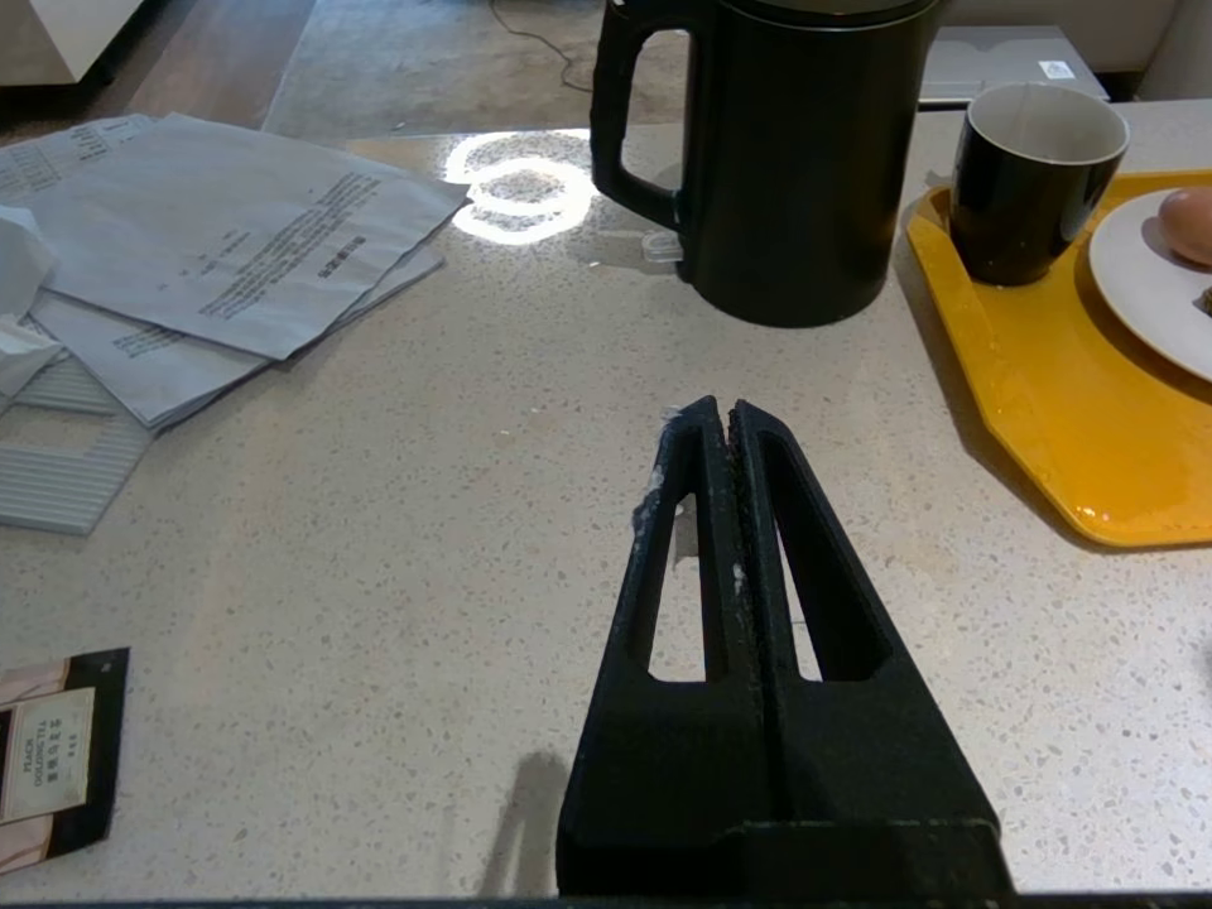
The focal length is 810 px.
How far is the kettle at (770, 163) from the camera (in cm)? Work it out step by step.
Physical size: about 17.6 cm
Opposite edges: (592, 163), (904, 163)
Size in pixels = 904 - 592 = 312 px
Depth = focal length * physical size / size in pixels = 810 * 17.6 / 312 = 45.7 cm
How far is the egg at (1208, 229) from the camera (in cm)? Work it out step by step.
Physical size: about 4.9 cm
Opposite edges: (1208, 187), (1208, 265)
Size in pixels = 265 - 187 = 78 px
Depth = focal length * physical size / size in pixels = 810 * 4.9 / 78 = 50.9 cm
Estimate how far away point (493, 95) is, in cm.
225.2
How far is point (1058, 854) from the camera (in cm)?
31.9
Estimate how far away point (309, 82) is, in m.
2.31
